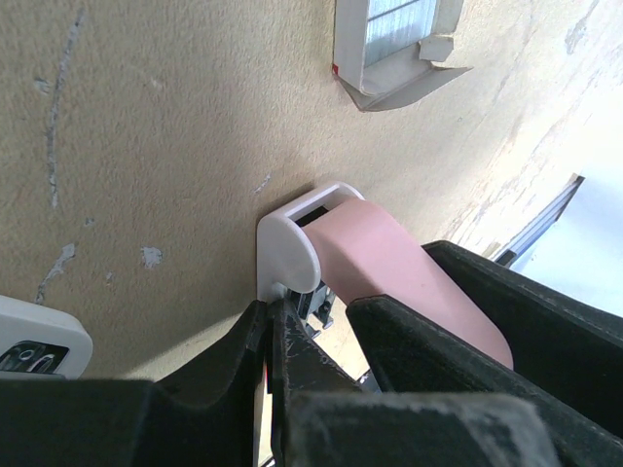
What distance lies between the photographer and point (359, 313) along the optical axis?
0.103m

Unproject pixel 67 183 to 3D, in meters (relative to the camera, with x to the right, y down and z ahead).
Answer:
(-0.047, -0.010, 0.078)

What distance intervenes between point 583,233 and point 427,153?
22.38 inches

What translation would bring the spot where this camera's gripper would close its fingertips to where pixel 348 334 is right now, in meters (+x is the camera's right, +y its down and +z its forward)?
(0.036, 0.035, 0.107)

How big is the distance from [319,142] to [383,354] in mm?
65

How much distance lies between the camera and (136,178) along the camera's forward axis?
88mm

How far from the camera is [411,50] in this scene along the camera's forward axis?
0.125 meters

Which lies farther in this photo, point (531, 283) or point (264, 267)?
point (264, 267)

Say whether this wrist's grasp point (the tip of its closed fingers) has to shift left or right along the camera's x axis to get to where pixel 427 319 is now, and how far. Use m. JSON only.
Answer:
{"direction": "right", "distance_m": 0.040}

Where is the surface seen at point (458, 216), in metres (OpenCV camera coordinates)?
(0.099, -0.011, 0.285)

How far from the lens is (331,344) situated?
0.243 metres

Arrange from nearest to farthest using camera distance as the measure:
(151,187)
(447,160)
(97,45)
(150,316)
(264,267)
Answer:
(97,45) → (151,187) → (150,316) → (264,267) → (447,160)

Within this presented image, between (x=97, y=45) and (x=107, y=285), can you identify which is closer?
(x=97, y=45)

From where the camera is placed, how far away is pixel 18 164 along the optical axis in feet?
0.229

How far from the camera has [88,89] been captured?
0.071m

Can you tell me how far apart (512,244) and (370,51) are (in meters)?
0.457

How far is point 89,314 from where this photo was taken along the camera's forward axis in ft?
0.326

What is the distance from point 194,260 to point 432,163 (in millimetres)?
131

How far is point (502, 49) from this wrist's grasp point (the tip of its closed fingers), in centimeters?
15.0

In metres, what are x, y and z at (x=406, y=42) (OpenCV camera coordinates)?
(0.027, -0.055, 0.121)

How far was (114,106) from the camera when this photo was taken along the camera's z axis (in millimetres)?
76

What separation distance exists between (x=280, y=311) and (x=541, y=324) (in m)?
0.069

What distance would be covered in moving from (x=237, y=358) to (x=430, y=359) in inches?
1.64

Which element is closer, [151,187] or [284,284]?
[151,187]

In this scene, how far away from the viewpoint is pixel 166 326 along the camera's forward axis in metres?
0.123

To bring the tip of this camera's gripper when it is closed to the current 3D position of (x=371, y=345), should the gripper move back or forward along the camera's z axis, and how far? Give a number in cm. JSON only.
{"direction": "back", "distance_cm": 4.3}

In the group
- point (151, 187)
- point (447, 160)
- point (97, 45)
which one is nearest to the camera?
point (97, 45)
